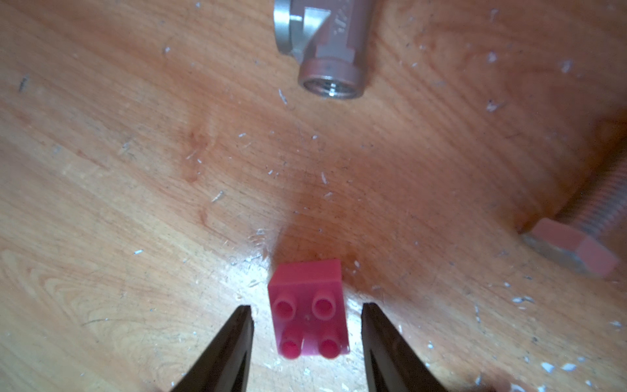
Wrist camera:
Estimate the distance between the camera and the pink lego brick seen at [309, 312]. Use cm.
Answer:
8.8 cm.
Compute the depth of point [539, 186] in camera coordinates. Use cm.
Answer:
9.2 cm.
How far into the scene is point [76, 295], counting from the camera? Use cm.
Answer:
13.4 cm.
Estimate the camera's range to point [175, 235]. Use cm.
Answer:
11.9 cm.
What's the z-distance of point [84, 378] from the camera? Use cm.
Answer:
14.1 cm.
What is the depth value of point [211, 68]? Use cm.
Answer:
10.5 cm.
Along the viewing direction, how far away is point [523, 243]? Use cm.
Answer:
9.6 cm.
